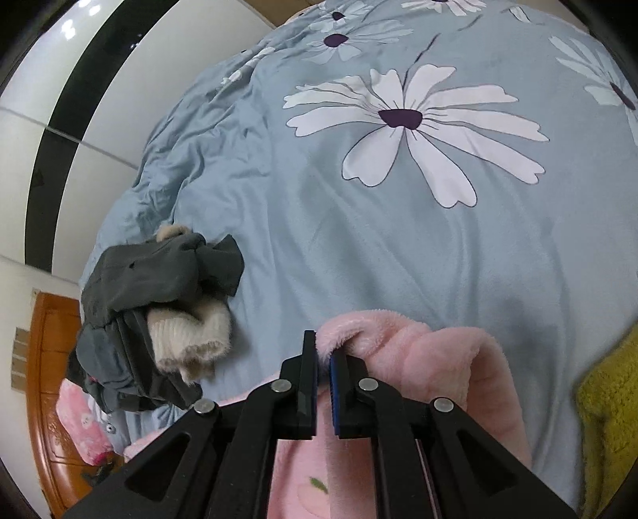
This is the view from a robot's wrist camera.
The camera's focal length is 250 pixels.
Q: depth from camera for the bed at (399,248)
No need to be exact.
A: 0.15 metres
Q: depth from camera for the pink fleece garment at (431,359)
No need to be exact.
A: 0.09 metres
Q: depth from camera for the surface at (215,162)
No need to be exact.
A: 0.37 metres
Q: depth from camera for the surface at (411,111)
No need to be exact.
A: 0.17 metres
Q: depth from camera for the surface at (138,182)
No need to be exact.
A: 0.57 metres
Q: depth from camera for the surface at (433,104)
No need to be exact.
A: 0.16 metres
